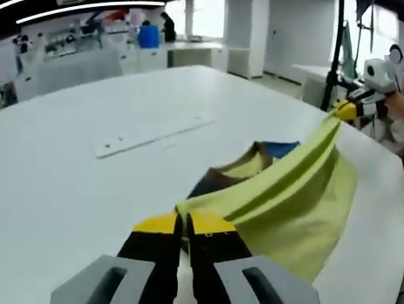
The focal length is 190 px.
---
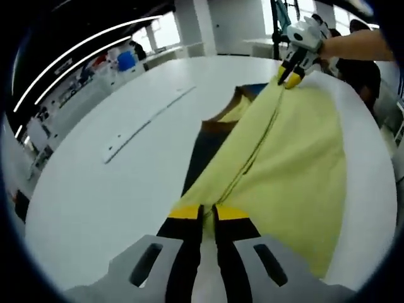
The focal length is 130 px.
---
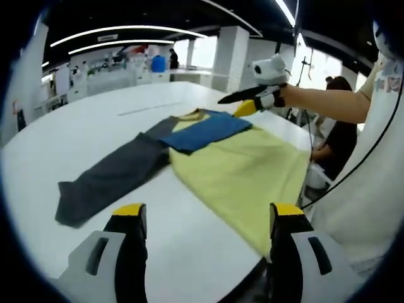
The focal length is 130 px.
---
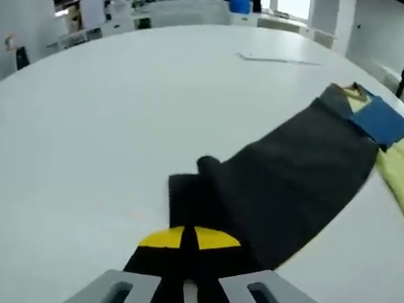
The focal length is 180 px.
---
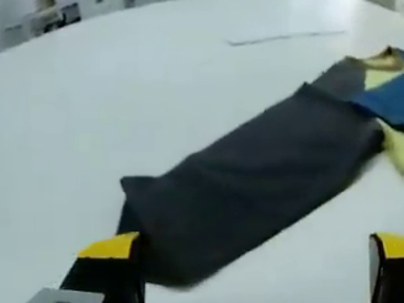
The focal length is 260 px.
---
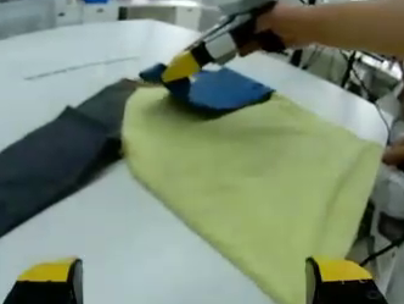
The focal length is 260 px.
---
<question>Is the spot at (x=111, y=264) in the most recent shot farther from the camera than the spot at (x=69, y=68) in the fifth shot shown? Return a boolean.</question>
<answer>False</answer>
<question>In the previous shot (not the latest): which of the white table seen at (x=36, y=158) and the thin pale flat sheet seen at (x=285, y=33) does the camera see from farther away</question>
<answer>thin pale flat sheet</answer>
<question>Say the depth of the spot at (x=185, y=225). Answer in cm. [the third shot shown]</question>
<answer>17.0</answer>
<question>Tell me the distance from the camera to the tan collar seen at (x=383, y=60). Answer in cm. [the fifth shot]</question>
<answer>35.4</answer>
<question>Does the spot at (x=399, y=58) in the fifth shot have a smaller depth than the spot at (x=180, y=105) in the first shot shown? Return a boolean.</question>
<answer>True</answer>
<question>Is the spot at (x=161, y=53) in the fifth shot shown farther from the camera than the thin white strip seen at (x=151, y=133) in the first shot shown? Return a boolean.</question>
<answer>True</answer>
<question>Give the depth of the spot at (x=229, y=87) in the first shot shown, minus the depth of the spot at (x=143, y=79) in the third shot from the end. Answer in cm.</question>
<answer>40.8</answer>
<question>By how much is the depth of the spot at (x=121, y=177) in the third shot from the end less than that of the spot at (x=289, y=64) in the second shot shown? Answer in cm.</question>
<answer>6.7</answer>
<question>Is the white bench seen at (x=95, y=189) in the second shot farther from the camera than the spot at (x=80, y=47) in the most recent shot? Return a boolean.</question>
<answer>False</answer>
